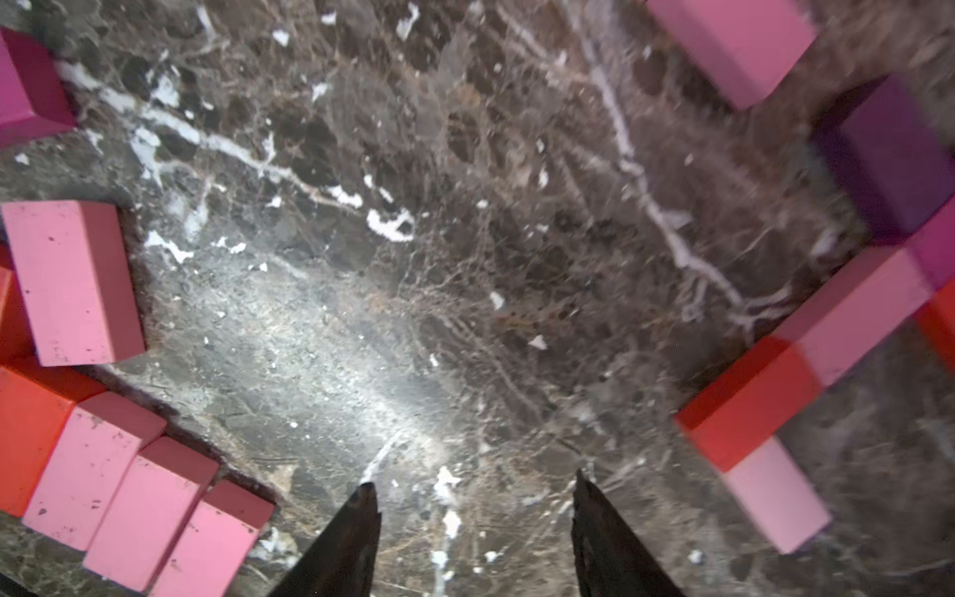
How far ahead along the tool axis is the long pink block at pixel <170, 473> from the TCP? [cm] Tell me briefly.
Something like 3.7 centimeters.
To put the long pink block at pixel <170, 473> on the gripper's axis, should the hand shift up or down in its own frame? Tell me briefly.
The gripper should go down.
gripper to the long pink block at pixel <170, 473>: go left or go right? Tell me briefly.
Left, as far as I can tell.
